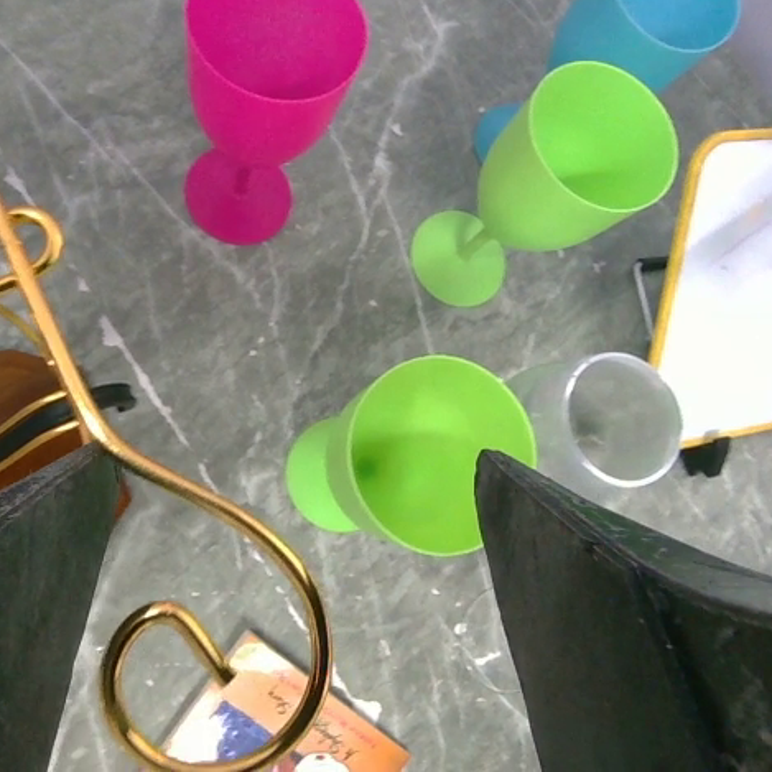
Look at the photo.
Operator: Rotating the image by a full turn, which half holds the lime green goblet @ [586, 155], left or right?
Robot: Right
Operator: Put a dot at the midpoint of the lime green goblet @ [586, 155] and the pink goblet @ [275, 48]: is the lime green goblet @ [586, 155] to the dot's left or right?
Robot: Right
